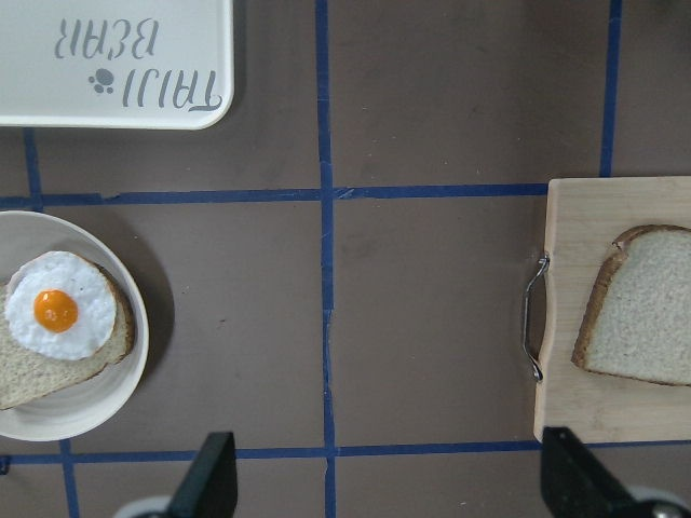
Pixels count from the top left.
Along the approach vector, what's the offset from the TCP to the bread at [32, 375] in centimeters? 26.4 centimeters from the fingertips.
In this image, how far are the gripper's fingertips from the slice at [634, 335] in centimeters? Around 35.7 centimeters to the slice at [634, 335].
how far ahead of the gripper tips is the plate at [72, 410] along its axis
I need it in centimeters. 27.2 centimeters from the fingertips.
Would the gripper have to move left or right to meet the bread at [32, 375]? left
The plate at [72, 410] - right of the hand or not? No.
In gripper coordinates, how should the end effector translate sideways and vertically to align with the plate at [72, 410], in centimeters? You'd move 25.6 centimeters to the left and 10.8 centimeters down.
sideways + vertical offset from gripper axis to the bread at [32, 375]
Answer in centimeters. The alignment correction needed for the bread at [32, 375] in gripper coordinates is 28.5 centimeters to the left and 7.2 centimeters down.
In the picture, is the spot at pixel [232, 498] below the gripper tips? Yes.
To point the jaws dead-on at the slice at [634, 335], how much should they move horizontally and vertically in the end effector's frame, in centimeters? The sideways and vertical offset from the gripper's axis to the slice at [634, 335] is 23.3 centimeters to the right and 3.7 centimeters down.
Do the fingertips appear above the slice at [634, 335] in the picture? No.
